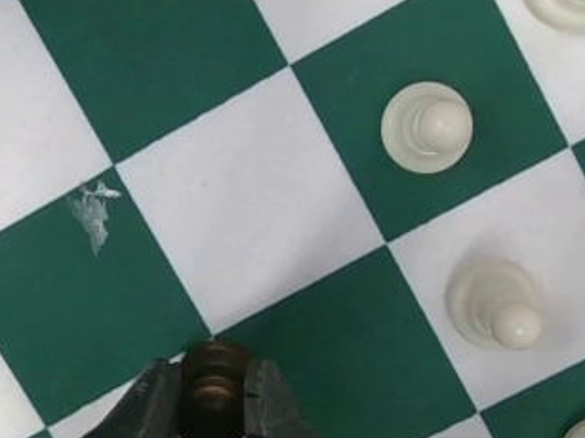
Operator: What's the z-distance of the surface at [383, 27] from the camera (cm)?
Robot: It's about 14.9 cm away.
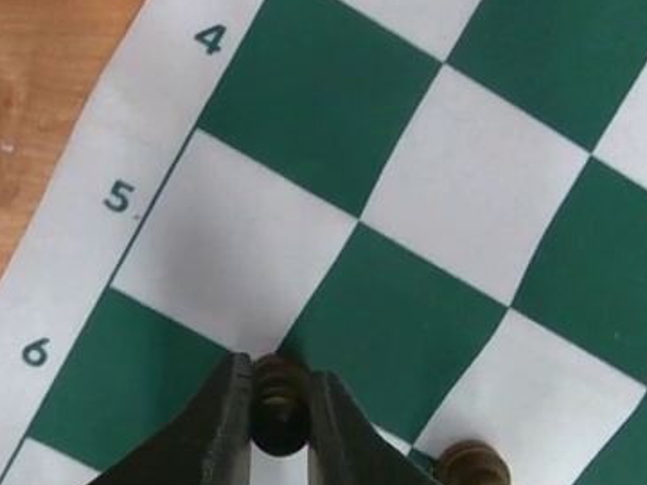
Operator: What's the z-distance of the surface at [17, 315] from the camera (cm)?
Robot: It's about 15.5 cm away.
